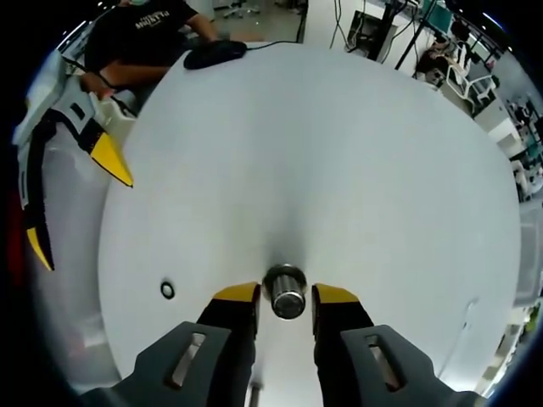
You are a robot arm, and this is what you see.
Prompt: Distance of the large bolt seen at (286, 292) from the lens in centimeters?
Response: 8.6

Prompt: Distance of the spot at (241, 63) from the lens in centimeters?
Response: 21.4

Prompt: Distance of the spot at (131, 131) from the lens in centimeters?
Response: 19.1

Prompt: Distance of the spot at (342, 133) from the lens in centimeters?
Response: 18.1

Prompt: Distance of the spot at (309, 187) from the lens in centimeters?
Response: 16.6

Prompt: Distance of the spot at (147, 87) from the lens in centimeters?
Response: 45.3

